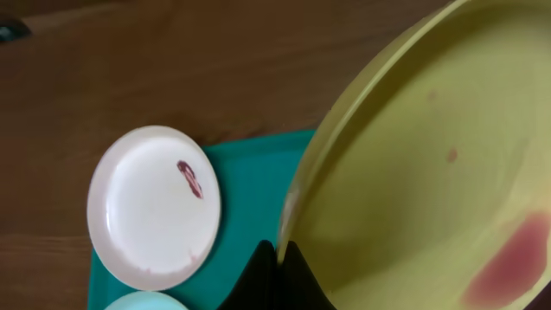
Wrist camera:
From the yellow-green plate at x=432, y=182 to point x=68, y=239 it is 0.47 m.
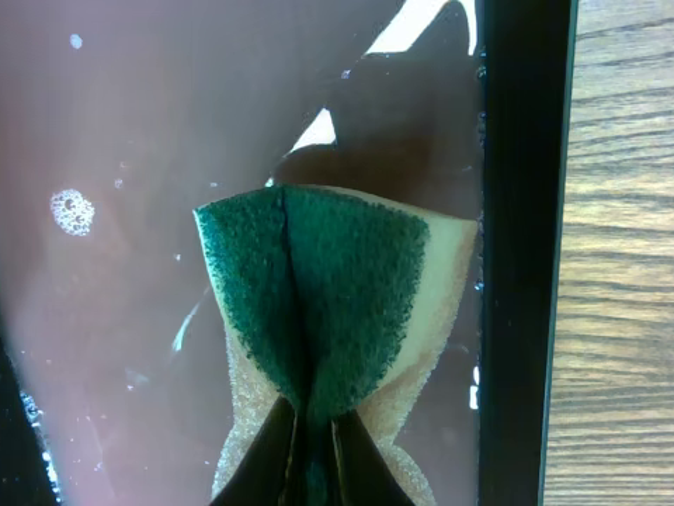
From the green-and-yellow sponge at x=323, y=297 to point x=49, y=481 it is 0.17 m.
